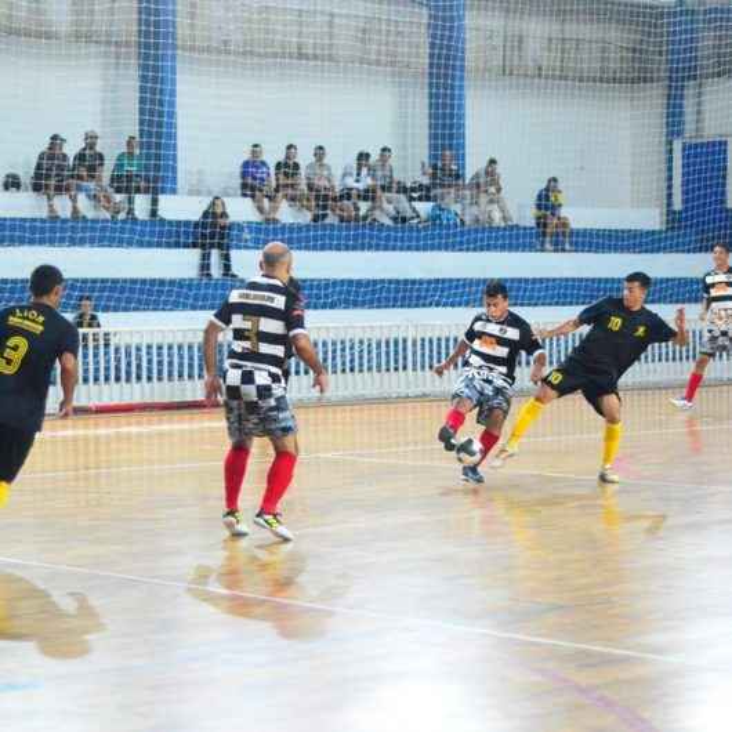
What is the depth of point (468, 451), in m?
13.62
